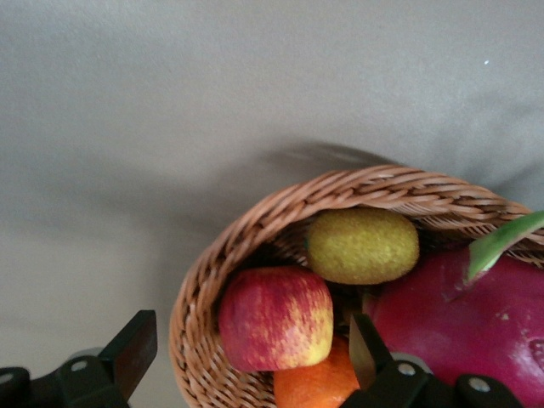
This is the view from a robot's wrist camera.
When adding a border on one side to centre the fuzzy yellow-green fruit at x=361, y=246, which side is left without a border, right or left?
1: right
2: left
2: left
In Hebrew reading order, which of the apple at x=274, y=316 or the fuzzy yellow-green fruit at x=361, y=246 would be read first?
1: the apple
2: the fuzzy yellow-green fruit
2: the fuzzy yellow-green fruit
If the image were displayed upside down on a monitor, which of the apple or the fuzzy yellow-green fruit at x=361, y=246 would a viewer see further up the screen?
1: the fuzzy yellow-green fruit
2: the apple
2: the apple
